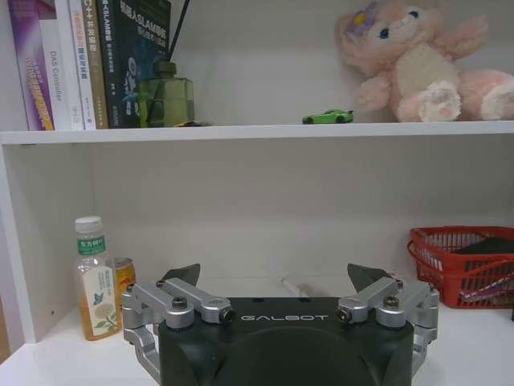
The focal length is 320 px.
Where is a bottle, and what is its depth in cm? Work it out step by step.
Location: (95, 273)
Edges: (87, 217), (103, 337)
Apparent size = √((103 − 87)² + (337 − 217)²) = 121 px
Real size ≈ 20.4 cm
Depth = focal length × real size / apparent size = 320 × 20.4 / 121 = 54.0 cm
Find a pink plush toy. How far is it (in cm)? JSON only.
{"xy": [393, 40], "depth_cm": 56.9}
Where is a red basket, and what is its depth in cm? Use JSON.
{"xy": [470, 281], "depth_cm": 57.4}
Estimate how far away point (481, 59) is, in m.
0.666
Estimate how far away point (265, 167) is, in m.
0.707
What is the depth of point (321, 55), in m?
0.663
